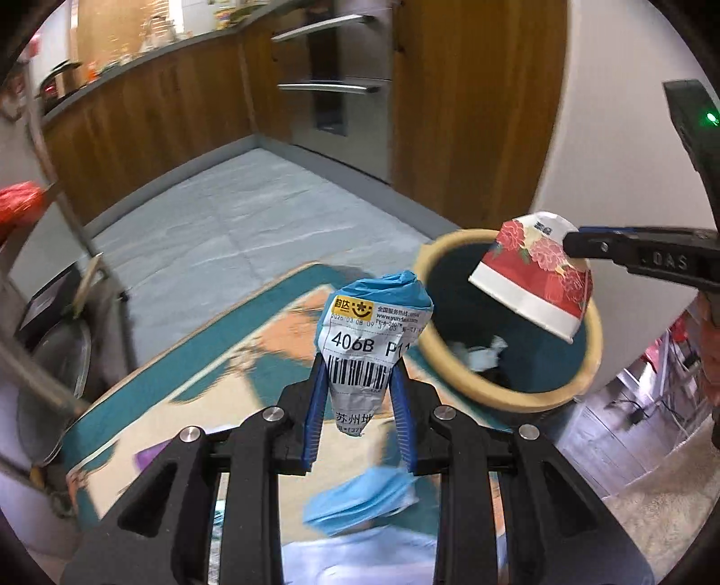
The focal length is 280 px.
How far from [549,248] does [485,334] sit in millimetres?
348

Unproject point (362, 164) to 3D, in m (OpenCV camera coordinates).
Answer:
(0.018, -0.411, 0.803)

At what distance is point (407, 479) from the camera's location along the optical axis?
17.3cm

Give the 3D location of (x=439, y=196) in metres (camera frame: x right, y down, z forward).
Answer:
(0.205, -0.245, 0.641)

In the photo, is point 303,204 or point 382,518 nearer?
point 382,518

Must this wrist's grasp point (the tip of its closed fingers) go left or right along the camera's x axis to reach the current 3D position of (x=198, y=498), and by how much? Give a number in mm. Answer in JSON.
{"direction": "left", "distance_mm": 40}

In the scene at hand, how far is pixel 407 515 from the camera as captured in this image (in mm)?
176

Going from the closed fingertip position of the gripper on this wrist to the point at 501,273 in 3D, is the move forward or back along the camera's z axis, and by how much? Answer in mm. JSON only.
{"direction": "forward", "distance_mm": 50}

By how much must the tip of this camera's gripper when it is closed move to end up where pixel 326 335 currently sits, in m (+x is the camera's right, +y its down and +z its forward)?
(-0.013, -0.018, -0.018)

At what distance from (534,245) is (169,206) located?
54.69 inches

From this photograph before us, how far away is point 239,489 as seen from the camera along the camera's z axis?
4.7cm

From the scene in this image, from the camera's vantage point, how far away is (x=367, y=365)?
0.361ft

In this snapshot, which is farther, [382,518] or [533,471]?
[382,518]

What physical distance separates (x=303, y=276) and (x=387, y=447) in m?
0.229

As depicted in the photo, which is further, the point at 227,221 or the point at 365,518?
the point at 227,221

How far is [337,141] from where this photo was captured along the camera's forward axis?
83.7 centimetres

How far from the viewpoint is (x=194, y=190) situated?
1.110 meters

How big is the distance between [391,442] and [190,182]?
4.986 feet

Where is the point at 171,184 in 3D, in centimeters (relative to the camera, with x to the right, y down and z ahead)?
(-101.3, -60.3, 117.1)

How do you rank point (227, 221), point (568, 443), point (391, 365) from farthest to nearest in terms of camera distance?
point (227, 221) > point (568, 443) > point (391, 365)

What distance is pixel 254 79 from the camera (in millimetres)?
1002

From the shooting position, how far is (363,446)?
0.222 meters

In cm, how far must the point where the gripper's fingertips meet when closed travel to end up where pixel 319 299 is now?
20.0

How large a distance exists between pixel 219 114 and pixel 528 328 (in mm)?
1618

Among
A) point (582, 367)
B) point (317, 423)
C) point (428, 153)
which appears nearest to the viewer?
point (317, 423)

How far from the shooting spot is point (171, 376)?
264 mm

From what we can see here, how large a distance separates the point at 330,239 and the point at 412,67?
519mm
